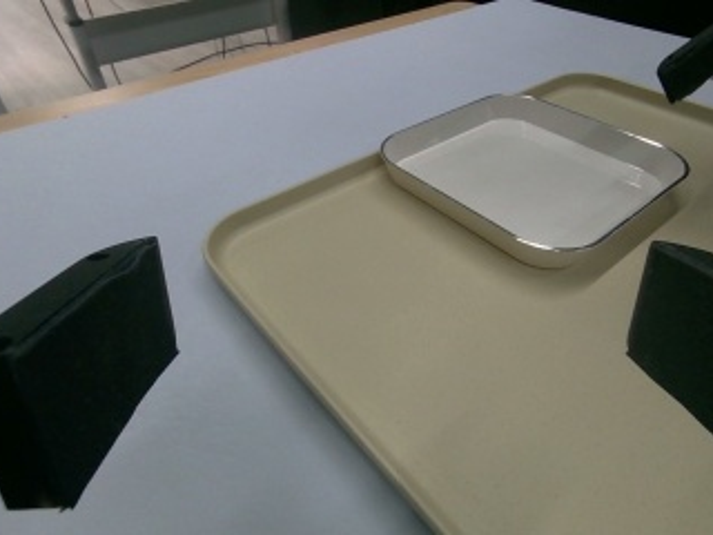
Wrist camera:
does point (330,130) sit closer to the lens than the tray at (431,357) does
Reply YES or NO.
NO
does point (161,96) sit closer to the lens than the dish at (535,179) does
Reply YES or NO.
NO
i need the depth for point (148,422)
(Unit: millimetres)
194mm
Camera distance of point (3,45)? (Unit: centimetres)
231.8cm
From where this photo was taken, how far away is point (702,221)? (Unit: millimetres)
280mm
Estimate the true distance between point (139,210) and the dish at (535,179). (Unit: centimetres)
25.5cm
